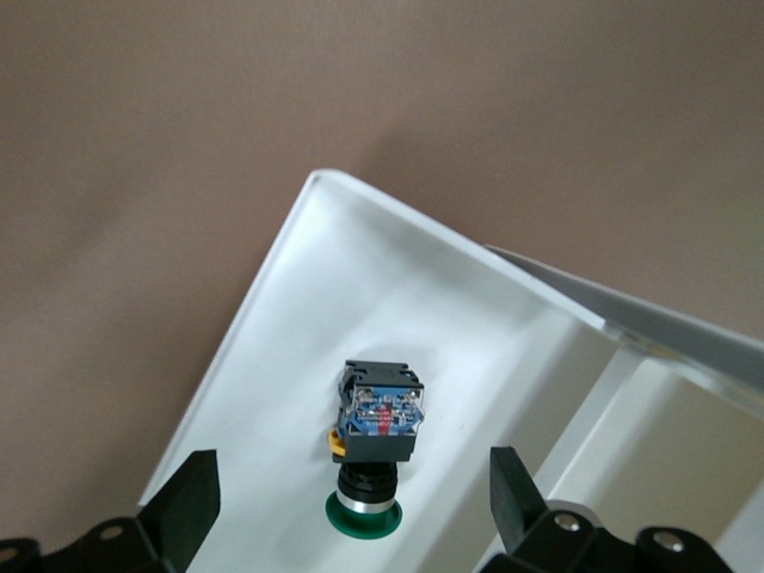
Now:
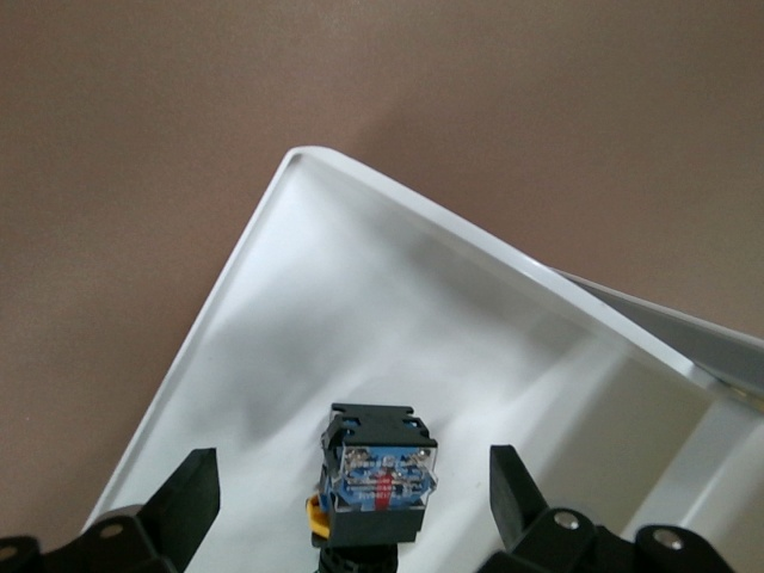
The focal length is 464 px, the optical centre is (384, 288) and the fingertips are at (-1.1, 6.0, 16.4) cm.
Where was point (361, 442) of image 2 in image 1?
[367, 383]
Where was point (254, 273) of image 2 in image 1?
[285, 268]
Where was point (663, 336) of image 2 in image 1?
[583, 302]
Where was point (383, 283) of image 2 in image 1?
[383, 267]
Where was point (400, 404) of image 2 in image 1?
[398, 361]
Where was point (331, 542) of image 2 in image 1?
[346, 459]
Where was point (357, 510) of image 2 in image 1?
[365, 434]
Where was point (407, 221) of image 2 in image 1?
[400, 221]
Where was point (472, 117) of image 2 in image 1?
[457, 133]
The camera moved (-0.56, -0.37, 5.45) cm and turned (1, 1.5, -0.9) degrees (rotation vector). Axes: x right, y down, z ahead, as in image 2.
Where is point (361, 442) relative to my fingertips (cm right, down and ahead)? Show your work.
Match in image 1: (367, 383)
Lens distortion: small
Corrected for the turn = (367, 383) rotated by (-1, -1.5, 0.9) degrees = (353, 391)
Disparity in y = 391 - 442 = -51 px
Pixels from centre = 391 - 288 = 103 px
Depth = (focal length * move down - pixels from centre * move ahead) / disparity = (464 * (-0.37) - 103 * 5.45) / (-51) = (-171.68 - 561.35) / (-51) = -733.03 / (-51) = 14.4 cm
Right of the camera = (x - centre x) * depth / focal length = (361 - 384) * 14.4 / 464 = -0.7 cm
Down from the camera = (y - centre y) * depth / focal length = (442 - 288) * 14.4 / 464 = 4.8 cm
Offset = (right, down, depth) - fingertips = (-0.7, 4.8, 14.4) - (-1.1, 6.0, 16.4) = (0.4, -1.2, -2.0) cm
Between the fingers? maybe
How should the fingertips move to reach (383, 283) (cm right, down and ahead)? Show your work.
Match in image 1: (383, 267)
Lens distortion: small
Corrected for the turn = (383, 267) rotated by (-1, -1.5, 0.9) degrees = (371, 275)
Disparity in x = 371 - 383 = -12 px
Pixels from centre = 371 - 384 = -13 px
Depth = (focal length * move right - pixels from centre * move ahead) / disparity = (464 * (-0.56) - (-13) * 5.45) / (-12) = (-259.84 - (-70.85)) / (-12) = -188.99 / (-12) = 15.7 cm
Right of the camera = (x - centre x) * depth / focal length = (383 - 384) * 15.7 / 464 = 0.0 cm
Down from the camera = (y - centre y) * depth / focal length = (283 - 288) * 15.7 / 464 = -0.2 cm
Offset = (right, down, depth) - fingertips = (0.0, -0.2, 15.7) - (-1.1, 6.0, 16.4) = (1.1, -6.2, -0.7) cm
Between the fingers? no
